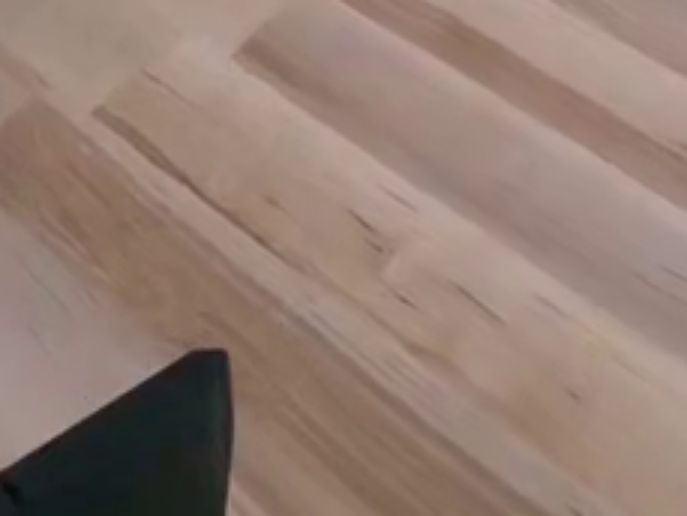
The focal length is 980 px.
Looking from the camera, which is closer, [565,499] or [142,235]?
[565,499]

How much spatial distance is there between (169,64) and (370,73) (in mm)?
71

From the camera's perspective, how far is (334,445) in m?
0.276

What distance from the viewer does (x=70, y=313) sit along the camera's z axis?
0.303 m

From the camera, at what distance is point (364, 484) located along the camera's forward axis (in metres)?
0.271

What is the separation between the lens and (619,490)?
0.263 metres

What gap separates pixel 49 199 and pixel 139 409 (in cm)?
24.7

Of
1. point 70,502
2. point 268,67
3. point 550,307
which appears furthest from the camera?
point 268,67

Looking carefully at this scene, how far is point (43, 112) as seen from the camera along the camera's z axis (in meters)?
0.338

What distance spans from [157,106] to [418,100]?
0.293 feet

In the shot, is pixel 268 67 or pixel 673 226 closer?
pixel 673 226

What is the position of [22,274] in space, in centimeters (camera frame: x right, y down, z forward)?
(-10.0, 0.5, 31.0)

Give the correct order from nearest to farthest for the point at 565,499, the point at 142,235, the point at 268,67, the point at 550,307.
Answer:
the point at 565,499 < the point at 550,307 < the point at 142,235 < the point at 268,67

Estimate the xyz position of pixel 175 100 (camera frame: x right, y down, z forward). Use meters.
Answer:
(-0.057, -0.054, 0.335)

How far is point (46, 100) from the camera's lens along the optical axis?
34.1cm

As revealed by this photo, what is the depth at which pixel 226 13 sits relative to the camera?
350 mm

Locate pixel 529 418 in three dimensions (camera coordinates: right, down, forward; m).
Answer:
(0.053, 0.045, 0.274)

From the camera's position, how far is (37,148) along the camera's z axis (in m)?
0.332

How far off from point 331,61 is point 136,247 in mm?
93

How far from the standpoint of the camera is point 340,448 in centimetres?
27.6

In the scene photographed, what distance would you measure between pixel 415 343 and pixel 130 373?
0.085 m

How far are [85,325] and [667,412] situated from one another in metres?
0.173

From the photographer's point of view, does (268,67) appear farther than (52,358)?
Yes
